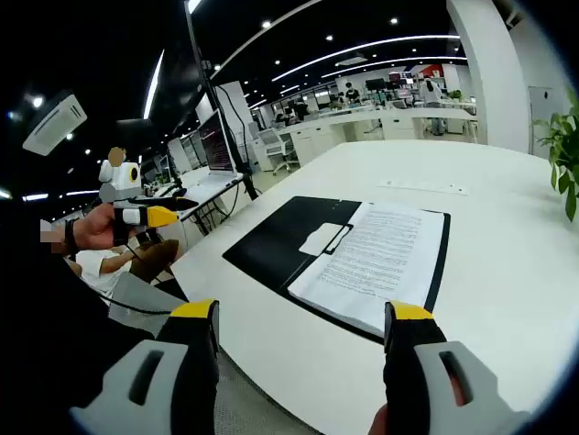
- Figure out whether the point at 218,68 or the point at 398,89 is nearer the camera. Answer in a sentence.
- Looking at the point at 398,89 and the point at 218,68, the camera sits closer to the point at 218,68.
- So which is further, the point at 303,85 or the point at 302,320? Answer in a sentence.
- Between the point at 303,85 and the point at 302,320, the greater distance from the camera belongs to the point at 303,85.
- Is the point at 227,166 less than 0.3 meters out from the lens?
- nope
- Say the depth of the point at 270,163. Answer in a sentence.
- The point at 270,163 lies at roughly 3.56 meters from the camera.
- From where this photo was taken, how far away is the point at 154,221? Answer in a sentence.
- Seen from the camera, the point at 154,221 lies at a depth of 0.23 meters.
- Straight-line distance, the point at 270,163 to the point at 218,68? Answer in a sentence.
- distance from the point at 270,163 to the point at 218,68 is roughly 2.44 meters
